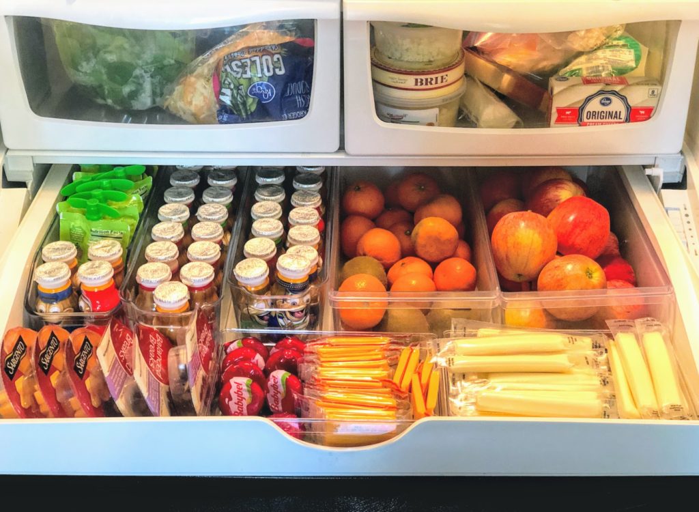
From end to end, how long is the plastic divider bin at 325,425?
8.6 inches
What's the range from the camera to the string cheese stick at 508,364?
44.0 inches
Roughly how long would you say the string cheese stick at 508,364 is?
5.0 inches
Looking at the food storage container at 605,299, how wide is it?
5.8 inches
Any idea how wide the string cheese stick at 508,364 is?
0.6 inches
